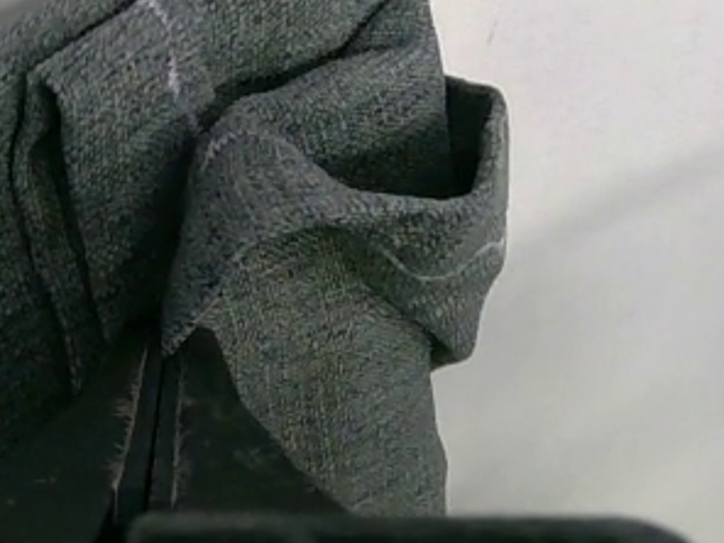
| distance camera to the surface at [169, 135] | 134 millimetres |
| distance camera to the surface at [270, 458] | 92 millimetres |
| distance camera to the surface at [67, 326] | 134 millimetres |
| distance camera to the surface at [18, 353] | 131 millimetres |
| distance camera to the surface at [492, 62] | 212 millimetres |
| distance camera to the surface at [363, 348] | 170 millimetres |
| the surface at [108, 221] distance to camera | 131 millimetres |
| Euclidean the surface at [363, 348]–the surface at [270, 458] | 79 millimetres |
